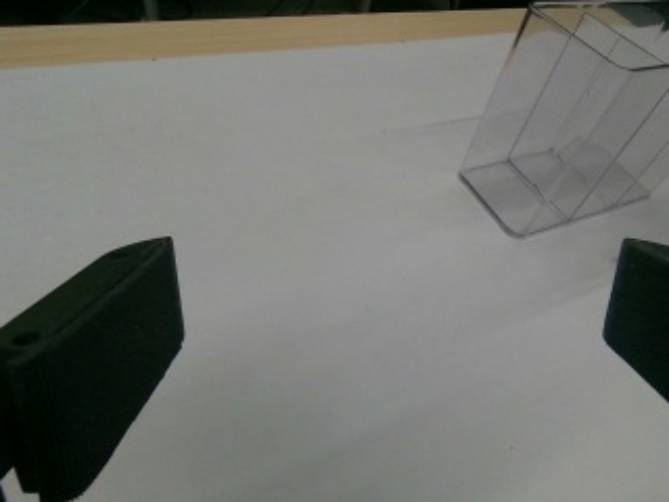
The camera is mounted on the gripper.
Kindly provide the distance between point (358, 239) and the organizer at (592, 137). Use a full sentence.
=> A string stretched from point (358, 239) to the organizer at (592, 137) would measure 11.8 cm.
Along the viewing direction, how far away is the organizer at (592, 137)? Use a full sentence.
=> The range from the camera to the organizer at (592, 137) is 19.4 cm.
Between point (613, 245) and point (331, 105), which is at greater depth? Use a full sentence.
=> Between point (613, 245) and point (331, 105), the more distant from the lens is point (331, 105).
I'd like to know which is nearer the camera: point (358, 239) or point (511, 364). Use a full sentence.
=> Between point (358, 239) and point (511, 364), the lens is nearest to point (511, 364).
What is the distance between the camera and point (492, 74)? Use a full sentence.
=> From where the picture was taken, point (492, 74) is about 36.6 cm away.
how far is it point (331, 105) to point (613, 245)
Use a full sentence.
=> The distance of point (331, 105) from point (613, 245) is about 19.6 cm.
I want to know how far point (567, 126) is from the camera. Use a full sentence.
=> The camera sees point (567, 126) at a depth of 20.1 cm.
